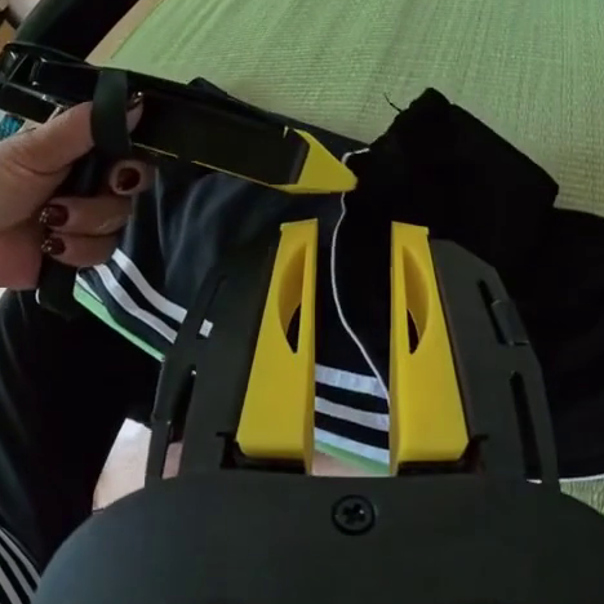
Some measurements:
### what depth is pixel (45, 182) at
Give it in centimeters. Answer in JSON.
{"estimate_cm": 12.9}

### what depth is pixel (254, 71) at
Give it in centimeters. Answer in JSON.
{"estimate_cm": 35.6}

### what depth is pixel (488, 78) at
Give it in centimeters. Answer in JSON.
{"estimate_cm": 23.5}

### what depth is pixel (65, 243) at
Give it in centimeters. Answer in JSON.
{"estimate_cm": 15.2}

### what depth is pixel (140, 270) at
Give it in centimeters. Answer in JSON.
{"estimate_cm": 30.5}

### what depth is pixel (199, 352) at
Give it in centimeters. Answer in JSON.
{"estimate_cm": 8.1}

